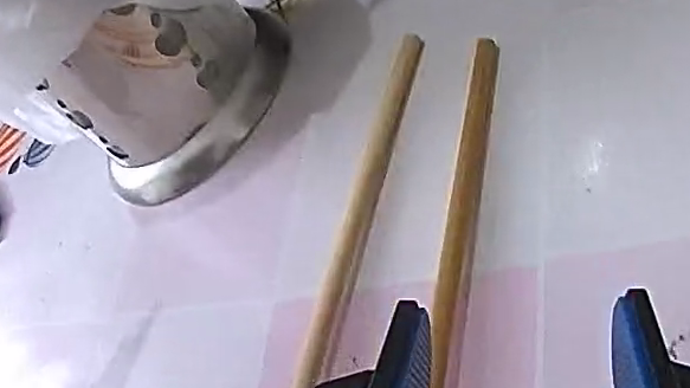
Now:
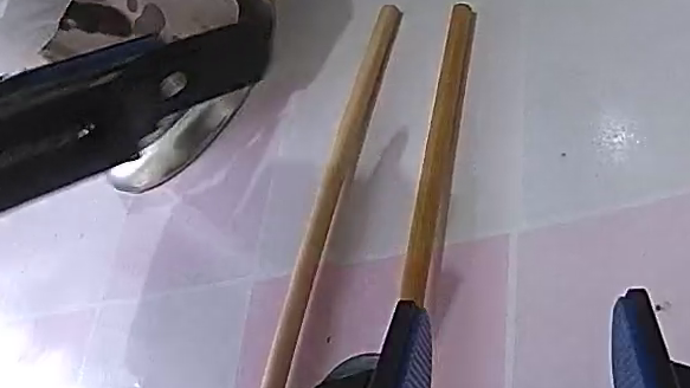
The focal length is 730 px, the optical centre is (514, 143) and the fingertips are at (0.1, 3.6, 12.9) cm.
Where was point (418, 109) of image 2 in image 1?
[442, 140]
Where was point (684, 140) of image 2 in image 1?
out of view
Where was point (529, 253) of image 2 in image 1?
[553, 283]
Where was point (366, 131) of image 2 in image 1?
[390, 159]
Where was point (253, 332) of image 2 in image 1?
[275, 352]
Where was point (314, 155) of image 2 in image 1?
[337, 180]
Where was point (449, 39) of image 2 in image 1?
[474, 73]
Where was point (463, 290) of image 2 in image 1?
[489, 316]
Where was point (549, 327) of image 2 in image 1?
[573, 351]
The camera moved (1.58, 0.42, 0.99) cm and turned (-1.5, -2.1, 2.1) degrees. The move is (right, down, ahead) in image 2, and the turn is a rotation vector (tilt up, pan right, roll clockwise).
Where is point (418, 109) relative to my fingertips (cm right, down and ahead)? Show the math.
Match in image 1: (442, 140)
Lens distortion: small
With the camera's turn undone = (442, 140) rotated by (1.5, 2.1, -2.1) degrees = (468, 123)
Parallax in x = 468 - 418 = 50 px
Pixels from centre = 468 - 514 = -46 px
Depth = (focal length × move right - pixels from centre × move ahead) / parallax = (730 × 1.58 - (-46) × 0.99) / 50 = (1153.4 - (-45.54)) / 50 = 1198.94 / 50 = 24.0 cm
Right of the camera = (x - centre x) × depth / focal length = (418 - 514) × 24.0 / 730 = -3.2 cm
Down from the camera = (y - centre y) × depth / focal length = (109 - 143) × 24.0 / 730 = -1.1 cm
From the fingertips = (right, down, depth) - fingertips = (-3.2, -1.1, 24.0) - (0.1, 3.6, 12.9) = (-3.3, -4.7, 11.1) cm
If I closed now, would that point be between the fingertips? no
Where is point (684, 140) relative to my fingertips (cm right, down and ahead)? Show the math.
Match in image 1: out of view, so can't triangulate
Depth ≈ 18.4 cm
Right of the camera = (x - centre x) × depth / focal length = (684 - 514) × 18.4 / 730 = 4.3 cm
Down from the camera = (y - centre y) × depth / focal length = (140 - 143) × 18.4 / 730 = -0.1 cm
From the fingertips = (right, down, depth) - fingertips = (4.3, -0.1, 18.4) - (0.1, 3.6, 12.9) = (4.2, -3.7, 5.5) cm
If I closed now, would that point be between the fingertips? no
